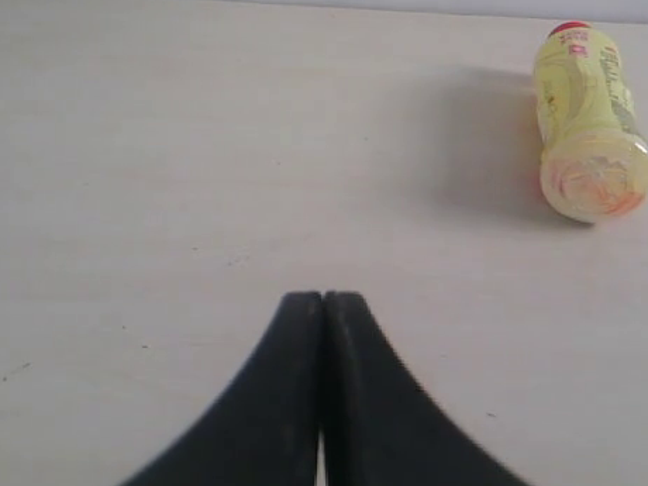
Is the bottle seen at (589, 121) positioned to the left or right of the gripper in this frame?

Right.

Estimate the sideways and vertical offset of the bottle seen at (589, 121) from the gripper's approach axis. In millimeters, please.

148mm to the right and 46mm down.

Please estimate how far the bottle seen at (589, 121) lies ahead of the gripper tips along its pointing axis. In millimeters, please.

Approx. 272mm.

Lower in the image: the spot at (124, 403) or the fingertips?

The spot at (124, 403).

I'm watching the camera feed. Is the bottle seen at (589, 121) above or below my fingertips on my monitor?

Above.

